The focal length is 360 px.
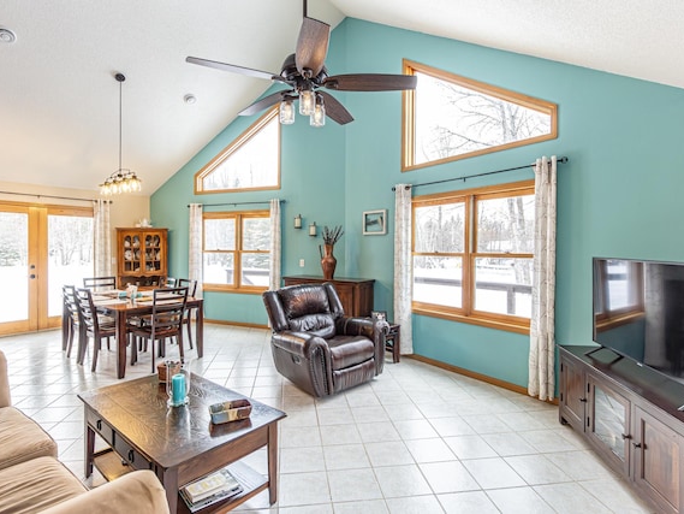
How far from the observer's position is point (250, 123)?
20.8 feet

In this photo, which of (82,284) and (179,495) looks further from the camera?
(82,284)

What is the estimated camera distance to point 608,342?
2.59 meters

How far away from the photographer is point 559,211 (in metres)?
3.29

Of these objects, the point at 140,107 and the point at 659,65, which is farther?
the point at 140,107

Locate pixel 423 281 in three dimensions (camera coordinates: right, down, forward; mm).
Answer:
(1068, 312, 4697)

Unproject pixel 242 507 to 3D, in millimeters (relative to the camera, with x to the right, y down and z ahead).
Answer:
(-570, 1429, 2060)

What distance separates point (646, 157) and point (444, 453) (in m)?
2.67

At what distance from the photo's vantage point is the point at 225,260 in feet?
21.9

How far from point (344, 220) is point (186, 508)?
425 cm

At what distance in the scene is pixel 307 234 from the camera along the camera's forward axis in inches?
232

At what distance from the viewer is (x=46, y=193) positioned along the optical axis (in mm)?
6017

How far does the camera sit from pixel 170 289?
4.37 m

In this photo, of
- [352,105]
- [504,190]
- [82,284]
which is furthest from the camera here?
[82,284]

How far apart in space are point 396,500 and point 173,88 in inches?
220

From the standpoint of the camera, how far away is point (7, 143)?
5.04m

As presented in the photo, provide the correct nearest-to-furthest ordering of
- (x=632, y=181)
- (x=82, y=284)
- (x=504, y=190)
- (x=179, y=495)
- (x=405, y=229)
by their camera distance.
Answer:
(x=179, y=495), (x=632, y=181), (x=504, y=190), (x=405, y=229), (x=82, y=284)

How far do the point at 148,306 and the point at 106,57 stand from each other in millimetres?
3053

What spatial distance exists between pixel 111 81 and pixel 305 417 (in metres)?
4.81

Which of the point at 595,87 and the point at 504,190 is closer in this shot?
the point at 595,87

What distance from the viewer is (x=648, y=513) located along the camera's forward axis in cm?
200

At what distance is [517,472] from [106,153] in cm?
685

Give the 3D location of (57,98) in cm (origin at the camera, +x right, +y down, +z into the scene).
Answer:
(-365, -204, 462)
